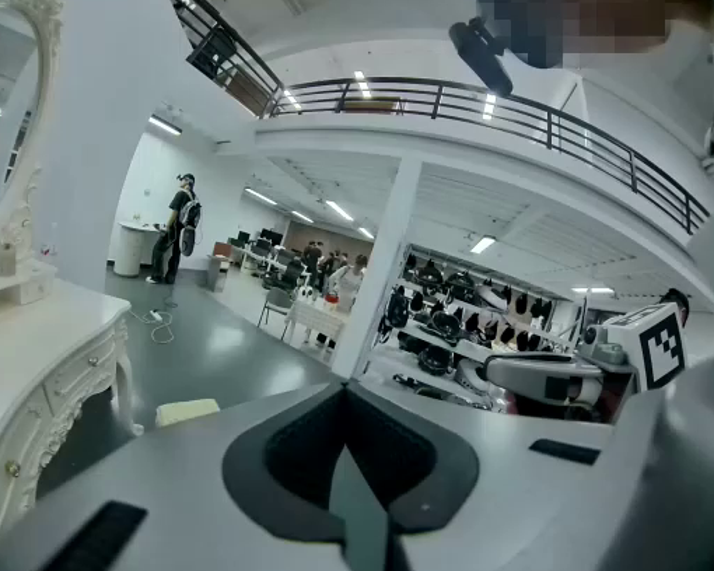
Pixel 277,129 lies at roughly 8ft from the camera.
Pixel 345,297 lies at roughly 9ft from the camera.
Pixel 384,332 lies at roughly 7ft from the camera.
